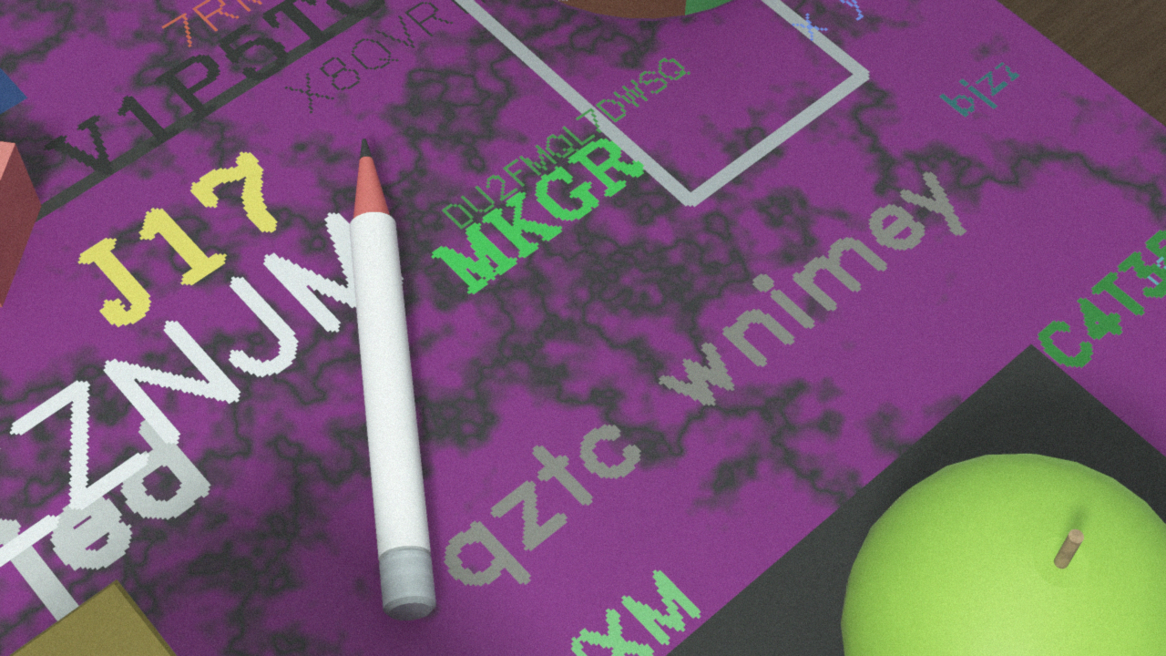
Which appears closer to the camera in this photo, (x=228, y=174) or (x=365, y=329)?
(x=365, y=329)

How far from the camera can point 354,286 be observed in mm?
385

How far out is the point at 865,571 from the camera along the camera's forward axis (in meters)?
0.312

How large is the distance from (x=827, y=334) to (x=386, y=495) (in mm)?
105

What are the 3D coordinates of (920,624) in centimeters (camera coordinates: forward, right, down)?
(29.7, 5.7, 5.0)

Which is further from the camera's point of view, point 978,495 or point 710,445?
point 710,445

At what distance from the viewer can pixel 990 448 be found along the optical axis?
1.223ft

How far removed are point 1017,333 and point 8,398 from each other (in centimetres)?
22.1

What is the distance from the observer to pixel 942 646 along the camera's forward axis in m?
0.294

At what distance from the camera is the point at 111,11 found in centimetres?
43.5

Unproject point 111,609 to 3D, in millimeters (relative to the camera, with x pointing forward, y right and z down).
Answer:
(264, -71, 43)

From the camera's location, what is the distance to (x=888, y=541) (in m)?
0.310

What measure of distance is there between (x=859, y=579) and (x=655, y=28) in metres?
0.173

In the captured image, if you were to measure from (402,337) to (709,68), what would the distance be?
0.109m

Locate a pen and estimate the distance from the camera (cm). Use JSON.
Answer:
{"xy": [390, 404], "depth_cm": 36.5}

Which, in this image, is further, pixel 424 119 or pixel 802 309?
pixel 424 119

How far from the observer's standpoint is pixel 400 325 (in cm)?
37.7

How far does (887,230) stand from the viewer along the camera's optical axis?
1.321 ft
